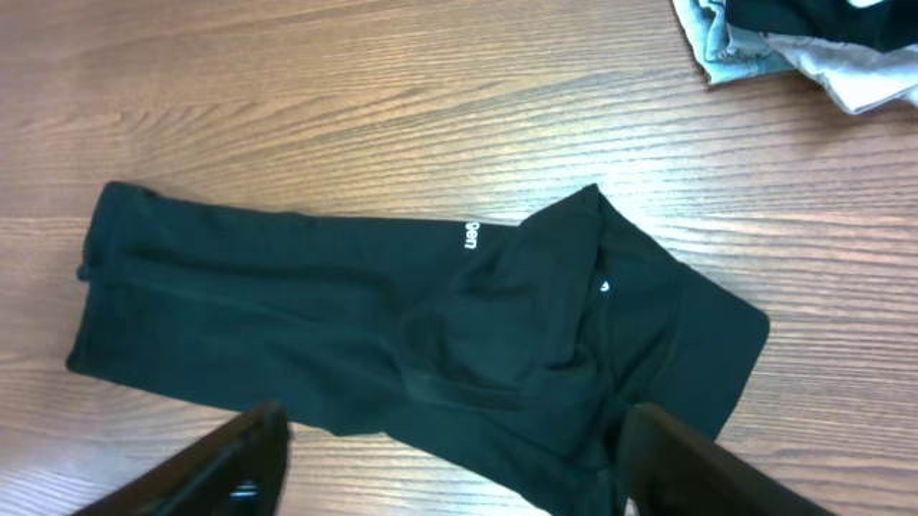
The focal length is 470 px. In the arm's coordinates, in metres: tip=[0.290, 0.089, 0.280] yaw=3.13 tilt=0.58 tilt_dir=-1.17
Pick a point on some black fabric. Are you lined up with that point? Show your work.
Black fabric: at (474, 337)
Spot straight below the gripper: (544, 339)
Offset right in the image ≈ -0.053 m
Offset up in the image ≈ -0.001 m
Image right, in the arm's axes = (cos(yaw), sin(yaw)) = (cos(3.13), sin(3.13)) = (-1.000, 0.012)
Image up, in the arm's axes = (-sin(yaw), cos(yaw)) = (-0.012, -1.000)
Move = offset right * image right + offset up * image up = -0.053 * (-1.000, 0.012) + (-0.001) * (-0.012, -1.000) = (0.053, 0.000) m
Target = tip + move = (0.290, 0.089) + (0.053, 0.000) = (0.343, 0.089) m
Distance to move = sqrt(0.053^2 + 0.000^2) = 0.053 m
Lined up (within 0.02 m)? 0.053 >= 0.02, so no
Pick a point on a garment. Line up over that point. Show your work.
Garment: at (868, 78)
Spot straight below the gripper: (544, 339)
Offset right in the image ≈ 0.199 m
Offset up in the image ≈ 0.164 m
Image right, in the arm's axes = (cos(yaw), sin(yaw)) = (cos(3.13), sin(3.13)) = (-1.000, 0.012)
Image up, in the arm's axes = (-sin(yaw), cos(yaw)) = (-0.012, -1.000)
Move = offset right * image right + offset up * image up = 0.199 * (-1.000, 0.012) + 0.164 * (-0.012, -1.000) = (-0.201, -0.162) m
Target = tip + move = (0.290, 0.089) + (-0.201, -0.162) = (0.089, -0.073) m
Distance to move = sqrt((-0.201)^2 + (-0.162)^2) = 0.258 m
Lined up already (within 0.02 m)? 0.258 >= 0.02, so no
